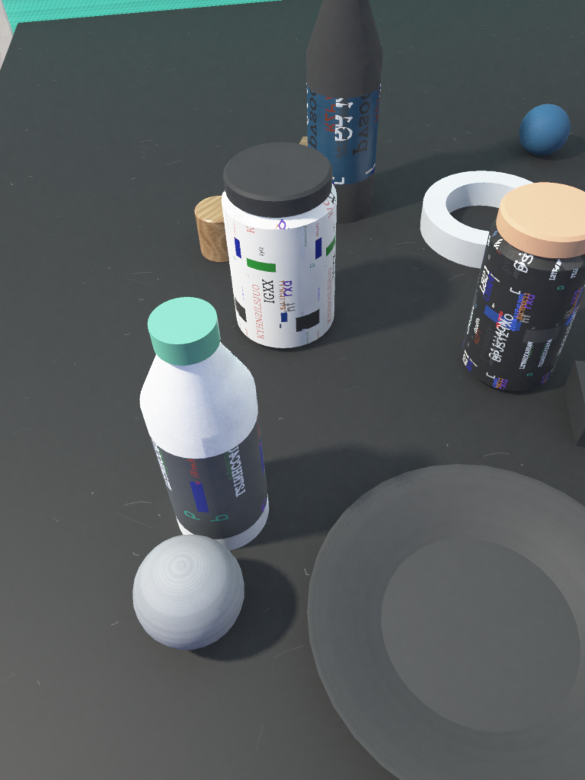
Compute the depth of the surface at (476, 523) in camera coordinates. Roughly is fine.
38 cm
Compute the depth of the plate at (457, 625) in camera coordinates. Roughly is fine.
34 cm
Compute the depth of the bottle at (205, 426) in camera coordinates. Roughly is fine.
30 cm
Compute the depth of the jar at (281, 242) in camera coordinates. Roughly is fine.
41 cm
Compute the depth of the surface at (327, 310) in camera coordinates. Roughly is fine.
48 cm
Compute the depth of the surface at (379, 452) in camera coordinates. Roughly is fine.
42 cm
